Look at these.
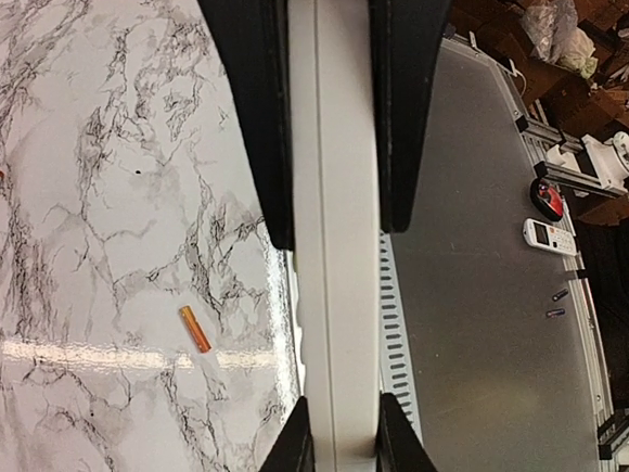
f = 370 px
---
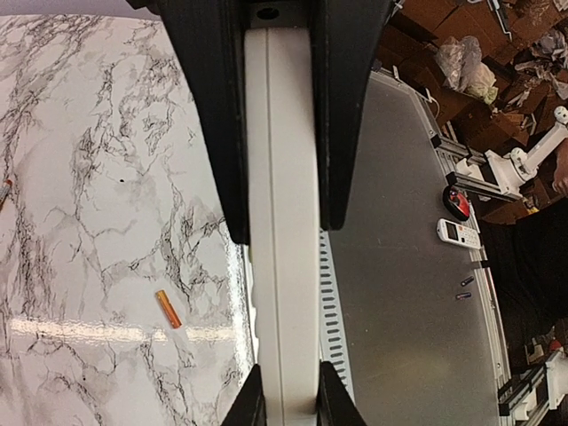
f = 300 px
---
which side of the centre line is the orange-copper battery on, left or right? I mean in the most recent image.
left
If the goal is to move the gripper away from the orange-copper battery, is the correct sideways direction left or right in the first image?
right
